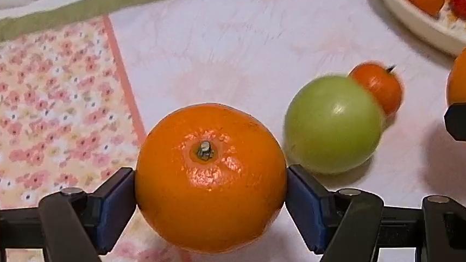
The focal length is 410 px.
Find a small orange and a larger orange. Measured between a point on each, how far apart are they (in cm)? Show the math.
Small orange: pixel (380, 80), depth ≈ 23.3 cm
Larger orange: pixel (211, 168), depth ≈ 12.8 cm
Offset in the image plane ≈ 10.7 cm
Depth offset = 23.3 − 12.8 = 10.5 cm
Distance = √(offset in the image plane² + depth offset²) = √(10.7² + 10.5²) = 15.0 cm
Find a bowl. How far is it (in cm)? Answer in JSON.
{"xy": [446, 33], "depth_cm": 25.5}
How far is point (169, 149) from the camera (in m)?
0.134
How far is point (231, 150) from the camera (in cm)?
13.2
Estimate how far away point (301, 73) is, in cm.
27.8
